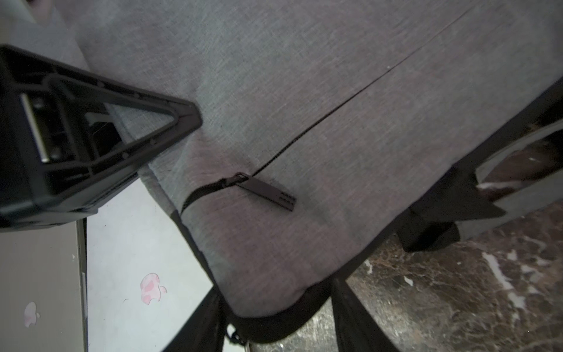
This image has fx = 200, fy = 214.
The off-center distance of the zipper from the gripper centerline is 0.022 m left.
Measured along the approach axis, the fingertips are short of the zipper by 0.033 m.
